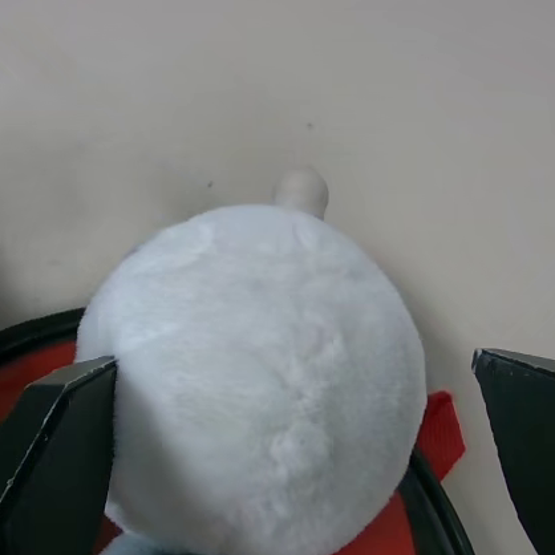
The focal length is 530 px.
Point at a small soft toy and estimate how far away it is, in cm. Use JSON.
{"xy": [263, 343], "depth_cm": 8.8}
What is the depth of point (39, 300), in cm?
18.2
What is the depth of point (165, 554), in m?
0.09
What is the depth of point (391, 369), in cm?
10.5
